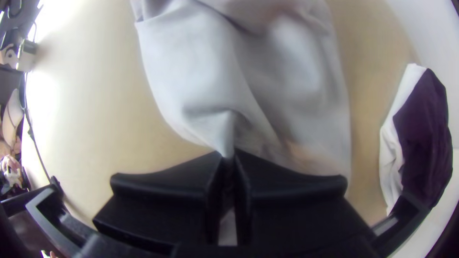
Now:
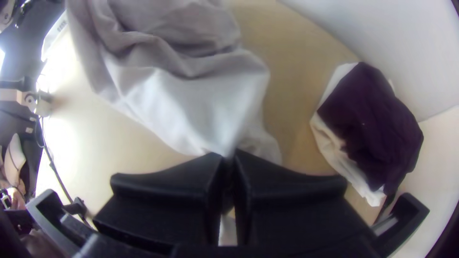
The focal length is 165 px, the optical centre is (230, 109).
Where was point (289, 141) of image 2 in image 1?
[356, 149]
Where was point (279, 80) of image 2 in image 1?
[358, 59]
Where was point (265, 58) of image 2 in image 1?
[343, 23]
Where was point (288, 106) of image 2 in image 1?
[364, 99]
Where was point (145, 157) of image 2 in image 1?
[140, 142]
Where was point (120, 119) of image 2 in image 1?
[108, 76]
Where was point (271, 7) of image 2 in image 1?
out of view
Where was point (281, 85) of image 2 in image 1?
[360, 67]
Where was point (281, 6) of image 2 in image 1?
out of view
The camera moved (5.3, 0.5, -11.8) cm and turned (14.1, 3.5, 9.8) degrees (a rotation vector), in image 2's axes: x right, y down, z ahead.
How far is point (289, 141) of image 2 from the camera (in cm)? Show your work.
Match in image 1: (356, 149)
Lens distortion: too large to triangulate
Depth ~ 26.9 cm
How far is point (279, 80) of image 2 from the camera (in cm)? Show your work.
Match in image 1: (358, 59)
Lens distortion: too large to triangulate
Depth ~ 30.0 cm
